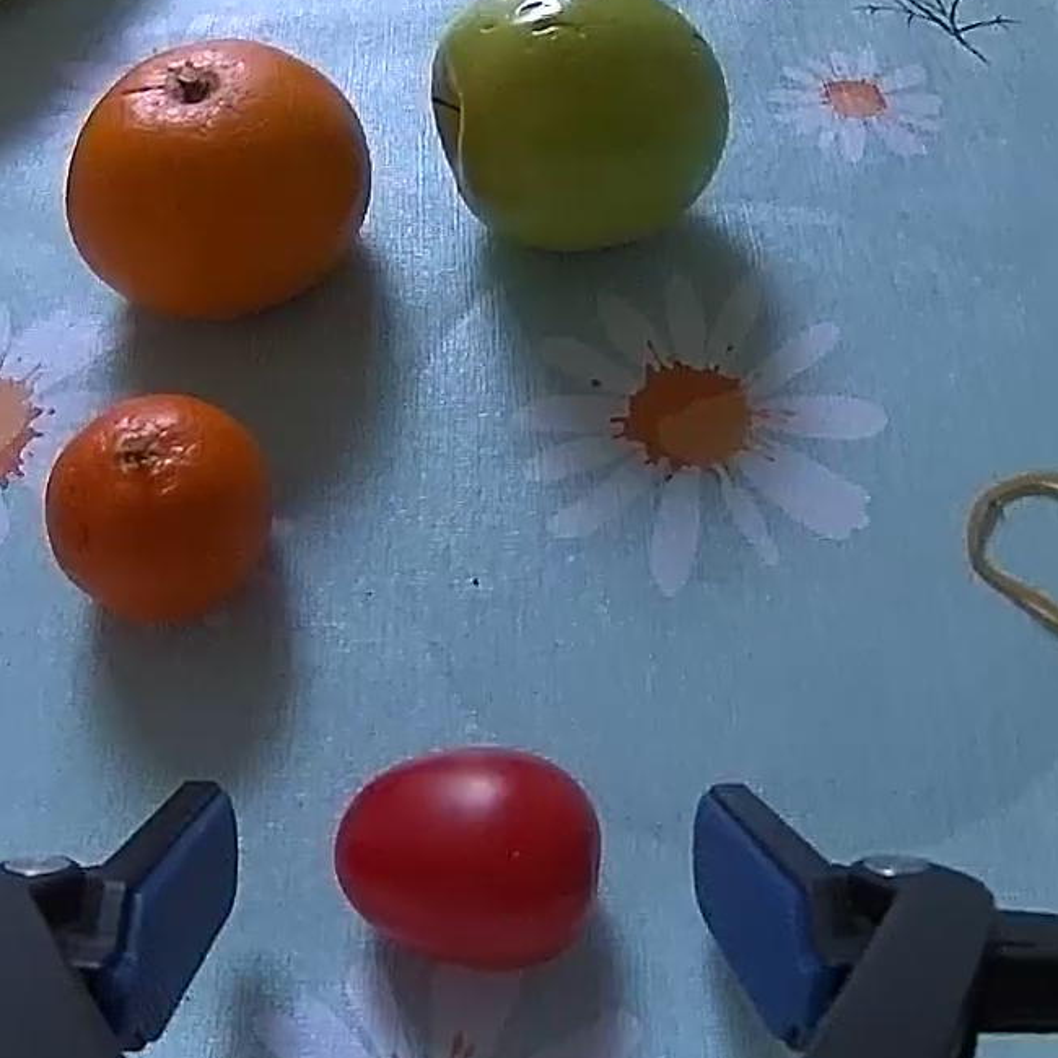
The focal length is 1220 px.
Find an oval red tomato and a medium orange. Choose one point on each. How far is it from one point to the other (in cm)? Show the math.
Oval red tomato: at (467, 856), depth ≈ 12.9 cm
Medium orange: at (218, 176), depth ≈ 20.2 cm
Offset in the image plane ≈ 10.5 cm
Depth offset = 20.2 − 12.9 = 7.3 cm
Total distance = √(offset in the image plane² + depth offset²) = √(10.5² + 7.3²) = 12.8 cm
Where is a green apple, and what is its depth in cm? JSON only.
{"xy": [581, 111], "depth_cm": 19.9}
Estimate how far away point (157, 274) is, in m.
0.211
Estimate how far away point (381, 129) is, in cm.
25.9
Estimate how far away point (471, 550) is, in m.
0.199
